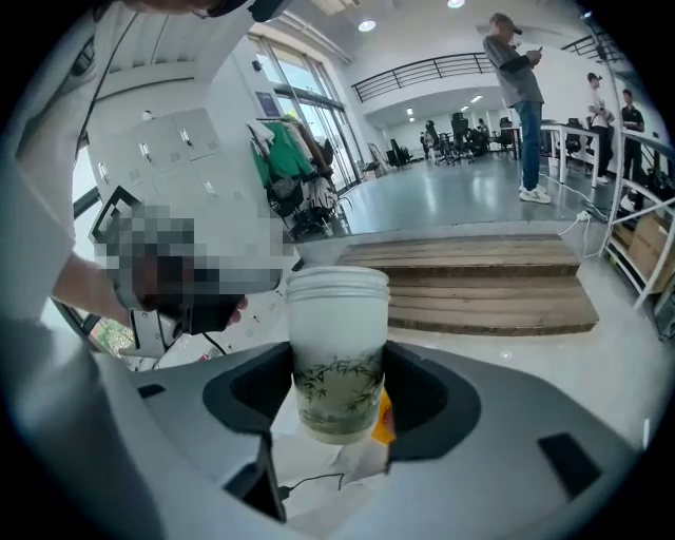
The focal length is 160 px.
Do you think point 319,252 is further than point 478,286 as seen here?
Yes

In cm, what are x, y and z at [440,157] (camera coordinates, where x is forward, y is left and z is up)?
(323.0, -265.9, 287.4)

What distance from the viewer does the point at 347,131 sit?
3696mm

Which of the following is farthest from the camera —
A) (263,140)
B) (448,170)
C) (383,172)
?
(383,172)

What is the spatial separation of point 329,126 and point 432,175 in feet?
8.83

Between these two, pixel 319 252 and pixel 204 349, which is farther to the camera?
pixel 319 252

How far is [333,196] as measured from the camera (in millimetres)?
2009

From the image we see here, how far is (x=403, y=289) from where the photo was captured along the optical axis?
0.96 meters

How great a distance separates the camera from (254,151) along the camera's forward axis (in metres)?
1.37

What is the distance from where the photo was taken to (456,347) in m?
0.64

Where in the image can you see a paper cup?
[338, 348]

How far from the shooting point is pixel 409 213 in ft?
4.55

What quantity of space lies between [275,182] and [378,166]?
12.251 feet

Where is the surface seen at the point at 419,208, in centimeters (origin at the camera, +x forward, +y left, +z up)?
(140.7, -79.4, 58.5)

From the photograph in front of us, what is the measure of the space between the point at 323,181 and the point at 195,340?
2.15 m

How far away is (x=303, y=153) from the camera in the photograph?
4.910ft

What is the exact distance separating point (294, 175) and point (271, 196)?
36.1 cm

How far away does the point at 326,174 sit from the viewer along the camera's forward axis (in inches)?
76.83
